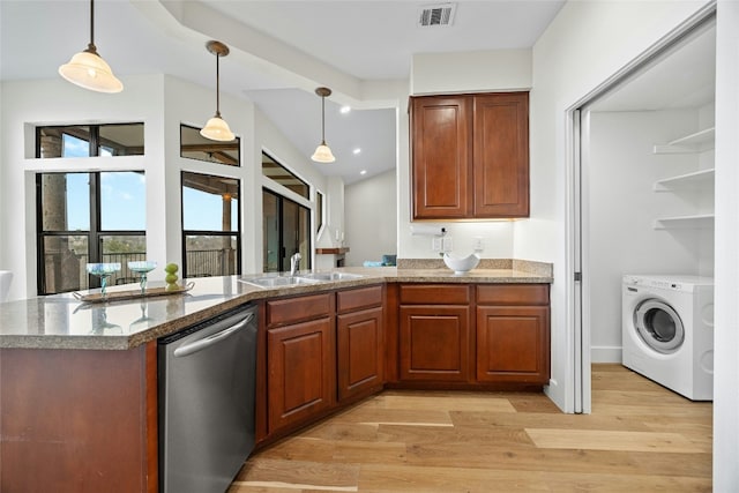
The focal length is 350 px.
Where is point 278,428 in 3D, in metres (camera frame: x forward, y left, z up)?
(1.93, 0.50, -1.01)

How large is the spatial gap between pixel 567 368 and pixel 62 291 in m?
4.99

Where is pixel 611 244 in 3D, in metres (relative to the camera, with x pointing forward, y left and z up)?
(3.30, -2.30, 0.02)

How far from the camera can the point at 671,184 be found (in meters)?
3.12

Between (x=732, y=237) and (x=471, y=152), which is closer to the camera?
(x=732, y=237)

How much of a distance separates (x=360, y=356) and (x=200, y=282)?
1.19 m

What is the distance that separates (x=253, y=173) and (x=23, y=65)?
90.3 inches

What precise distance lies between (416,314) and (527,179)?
4.67ft

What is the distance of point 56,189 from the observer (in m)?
3.83

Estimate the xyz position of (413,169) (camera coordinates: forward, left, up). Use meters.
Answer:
(2.95, -0.38, 0.66)

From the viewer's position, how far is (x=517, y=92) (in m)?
2.86

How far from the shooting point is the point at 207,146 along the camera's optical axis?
12.9 ft

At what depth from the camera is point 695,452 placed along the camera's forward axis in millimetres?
1869

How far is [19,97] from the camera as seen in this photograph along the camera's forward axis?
3.71m

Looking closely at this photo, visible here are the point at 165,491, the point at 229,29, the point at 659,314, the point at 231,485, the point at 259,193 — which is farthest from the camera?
the point at 259,193

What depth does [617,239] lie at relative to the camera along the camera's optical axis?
3.29 metres

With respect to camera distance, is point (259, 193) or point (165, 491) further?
point (259, 193)

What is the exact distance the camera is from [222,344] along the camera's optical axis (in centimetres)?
146

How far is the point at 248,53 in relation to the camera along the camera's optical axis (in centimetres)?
260

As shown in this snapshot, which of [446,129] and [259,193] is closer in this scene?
[446,129]

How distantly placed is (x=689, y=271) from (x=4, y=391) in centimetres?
458

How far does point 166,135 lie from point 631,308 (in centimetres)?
476

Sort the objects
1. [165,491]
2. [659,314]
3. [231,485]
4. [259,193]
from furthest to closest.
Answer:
[259,193] > [659,314] > [231,485] > [165,491]
